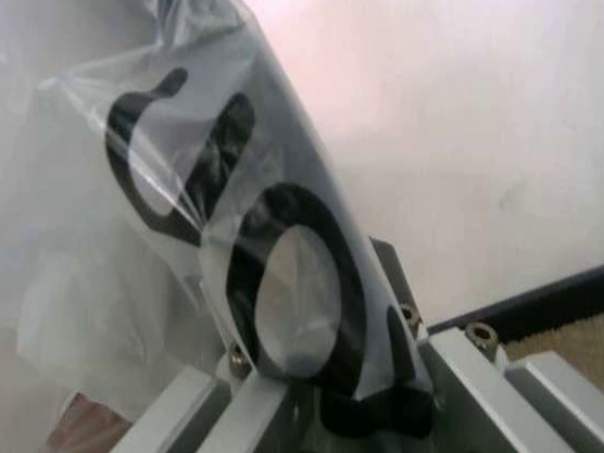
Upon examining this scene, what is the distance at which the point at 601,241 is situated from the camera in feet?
1.333

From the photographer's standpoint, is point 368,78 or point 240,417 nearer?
point 240,417

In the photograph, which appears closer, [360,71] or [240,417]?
[240,417]

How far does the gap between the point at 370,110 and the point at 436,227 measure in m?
0.128

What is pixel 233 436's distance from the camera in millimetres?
64

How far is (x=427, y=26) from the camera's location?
0.325m

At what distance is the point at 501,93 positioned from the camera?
34.7cm

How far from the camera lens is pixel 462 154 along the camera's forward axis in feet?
1.209

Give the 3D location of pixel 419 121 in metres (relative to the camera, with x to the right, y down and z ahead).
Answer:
(0.118, -0.079, 0.356)

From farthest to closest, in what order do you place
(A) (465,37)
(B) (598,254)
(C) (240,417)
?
(B) (598,254) > (A) (465,37) > (C) (240,417)

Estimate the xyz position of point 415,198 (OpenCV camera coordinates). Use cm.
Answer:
(12.3, -2.3, 38.4)

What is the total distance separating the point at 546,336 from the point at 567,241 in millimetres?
94

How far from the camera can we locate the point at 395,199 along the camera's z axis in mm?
385

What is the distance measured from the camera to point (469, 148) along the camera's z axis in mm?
366

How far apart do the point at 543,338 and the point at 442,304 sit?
0.129 metres

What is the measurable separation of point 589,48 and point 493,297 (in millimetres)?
216

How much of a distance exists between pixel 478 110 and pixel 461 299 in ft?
0.569

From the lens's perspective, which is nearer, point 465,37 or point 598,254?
point 465,37

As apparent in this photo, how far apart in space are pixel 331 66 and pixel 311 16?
0.038m

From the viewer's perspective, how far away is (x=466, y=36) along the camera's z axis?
32.8 cm

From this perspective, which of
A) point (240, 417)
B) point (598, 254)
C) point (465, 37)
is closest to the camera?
point (240, 417)

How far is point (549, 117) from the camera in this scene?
35.5 centimetres

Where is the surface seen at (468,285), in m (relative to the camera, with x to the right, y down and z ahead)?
(0.200, 0.053, 0.425)
